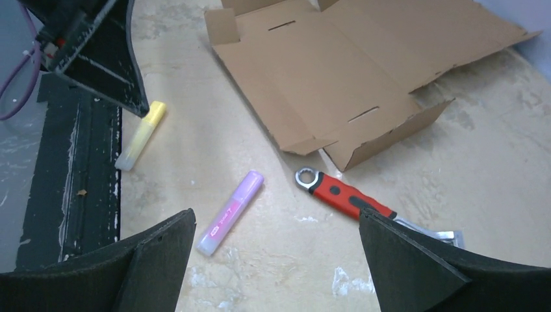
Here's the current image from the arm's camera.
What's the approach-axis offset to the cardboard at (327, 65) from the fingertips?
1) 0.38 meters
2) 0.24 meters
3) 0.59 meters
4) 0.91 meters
1)

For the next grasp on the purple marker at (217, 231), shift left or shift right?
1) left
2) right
1)

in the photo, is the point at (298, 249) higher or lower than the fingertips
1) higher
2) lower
2)

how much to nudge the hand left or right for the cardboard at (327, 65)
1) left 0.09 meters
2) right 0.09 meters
2)

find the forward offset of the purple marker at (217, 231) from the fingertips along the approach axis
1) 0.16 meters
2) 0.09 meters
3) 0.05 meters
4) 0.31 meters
2)

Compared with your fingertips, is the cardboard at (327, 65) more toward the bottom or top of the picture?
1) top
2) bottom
1)

